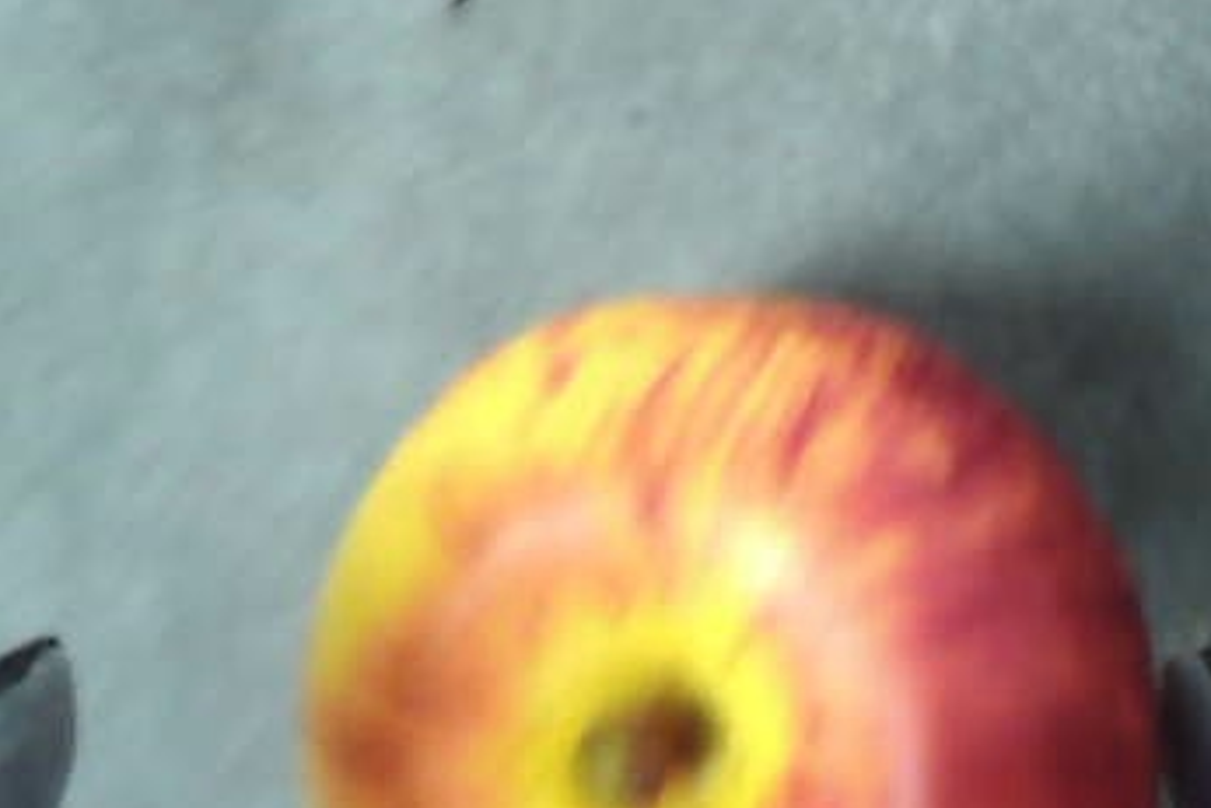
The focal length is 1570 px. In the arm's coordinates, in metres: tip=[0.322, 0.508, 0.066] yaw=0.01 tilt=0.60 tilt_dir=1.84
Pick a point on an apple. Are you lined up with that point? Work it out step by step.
Apple: at (729, 680)
Spot straight below the gripper: (635, 681)
Offset right in the image: about 0.010 m
Offset up in the image: about 0.000 m
Image right, in the arm's axes = (cos(yaw), sin(yaw)) = (cos(0.01), sin(0.01)) = (1.000, 0.010)
Image up, in the arm's axes = (-sin(yaw), cos(yaw)) = (-0.010, 1.000)
Move = offset right * image right + offset up * image up = 0.010 * (1.000, 0.010) + 0.000 * (-0.010, 1.000) = (0.010, 0.000) m
Goal = tip + move = (0.322, 0.508) + (0.010, 0.000) = (0.332, 0.508) m
Length of the move = sqrt(0.010^2 + 0.000^2) = 0.010 m
Lined up (within 0.02 m)? 0.010 < 0.02, so yes
